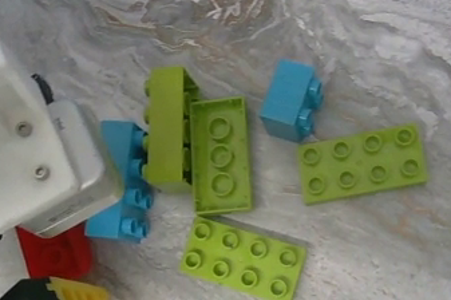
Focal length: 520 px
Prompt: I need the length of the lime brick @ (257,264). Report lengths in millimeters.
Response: 63

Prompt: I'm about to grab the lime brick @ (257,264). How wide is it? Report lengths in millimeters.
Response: 31

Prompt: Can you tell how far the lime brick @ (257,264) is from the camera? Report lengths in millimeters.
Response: 276

